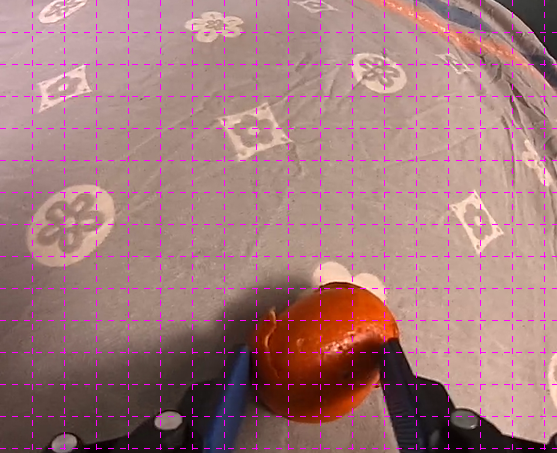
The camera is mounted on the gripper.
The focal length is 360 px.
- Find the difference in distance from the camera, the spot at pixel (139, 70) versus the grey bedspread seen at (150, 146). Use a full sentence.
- With the grey bedspread seen at (150, 146) set to zero depth, the spot at pixel (139, 70) sits at 30 mm.
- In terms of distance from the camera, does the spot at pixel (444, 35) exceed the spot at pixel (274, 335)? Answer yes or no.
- yes
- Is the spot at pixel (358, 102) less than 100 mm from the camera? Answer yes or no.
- no
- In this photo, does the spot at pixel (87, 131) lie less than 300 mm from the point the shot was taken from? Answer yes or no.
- yes
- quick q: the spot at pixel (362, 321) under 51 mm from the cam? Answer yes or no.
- no
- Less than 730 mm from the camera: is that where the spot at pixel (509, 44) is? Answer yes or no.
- yes
